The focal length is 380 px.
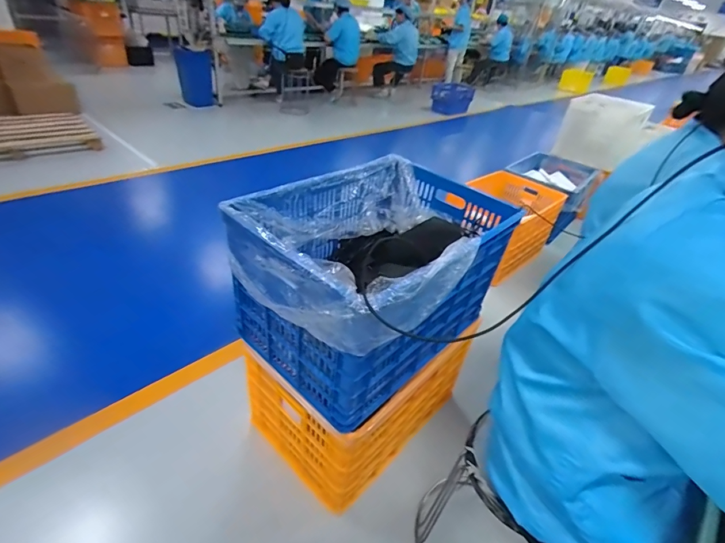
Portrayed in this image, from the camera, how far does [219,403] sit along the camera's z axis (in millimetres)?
1358

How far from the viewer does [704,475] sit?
1.352 feet

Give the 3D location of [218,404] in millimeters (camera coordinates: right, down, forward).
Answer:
(-504, 468, 1352)

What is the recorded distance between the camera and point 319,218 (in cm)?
112.5

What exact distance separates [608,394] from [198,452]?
1229mm

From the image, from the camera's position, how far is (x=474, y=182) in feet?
8.548

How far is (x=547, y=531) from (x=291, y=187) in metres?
0.880

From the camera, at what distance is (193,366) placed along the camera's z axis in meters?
1.425

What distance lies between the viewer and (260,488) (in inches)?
47.50

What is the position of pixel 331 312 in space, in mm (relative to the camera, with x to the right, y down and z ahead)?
(-54, 69, 658)

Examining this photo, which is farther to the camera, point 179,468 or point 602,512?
point 179,468

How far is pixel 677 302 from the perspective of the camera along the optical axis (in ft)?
1.363

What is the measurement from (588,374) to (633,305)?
0.146 metres

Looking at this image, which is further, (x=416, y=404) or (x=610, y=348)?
(x=416, y=404)

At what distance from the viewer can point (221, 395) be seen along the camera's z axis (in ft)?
4.514

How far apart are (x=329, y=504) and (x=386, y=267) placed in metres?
0.693

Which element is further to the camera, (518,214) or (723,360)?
(518,214)

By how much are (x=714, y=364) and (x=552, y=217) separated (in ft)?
6.932

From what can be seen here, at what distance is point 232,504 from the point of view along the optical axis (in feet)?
3.851

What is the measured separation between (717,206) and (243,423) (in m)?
1.350

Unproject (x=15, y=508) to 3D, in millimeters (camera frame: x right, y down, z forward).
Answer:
(-920, 630, 1021)

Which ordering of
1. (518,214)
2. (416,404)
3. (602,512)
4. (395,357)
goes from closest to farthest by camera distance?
(602,512)
(395,357)
(518,214)
(416,404)

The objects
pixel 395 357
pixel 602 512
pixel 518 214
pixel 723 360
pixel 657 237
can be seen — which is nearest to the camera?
pixel 723 360
